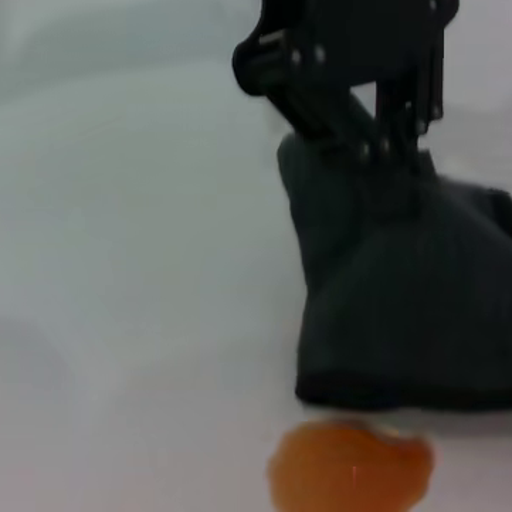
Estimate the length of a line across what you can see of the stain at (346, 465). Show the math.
Real size ≈ 5.5 cm
Opposite edges: (268, 465), (433, 465)
Size in the image = 433 − 268 = 165 px
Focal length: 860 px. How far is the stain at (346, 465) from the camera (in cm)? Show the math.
Distance from the camera = focal length × real size ÷ size in the image = 860 × 5.5 ÷ 165 = 28.7 cm
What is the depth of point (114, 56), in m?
0.467
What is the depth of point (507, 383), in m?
0.280
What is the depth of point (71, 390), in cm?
32.2
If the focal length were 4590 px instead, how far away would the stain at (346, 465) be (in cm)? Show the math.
Distance from the camera = focal length × real size ÷ size in the image = 4590 × 5.5 ÷ 165 = 153.0 cm
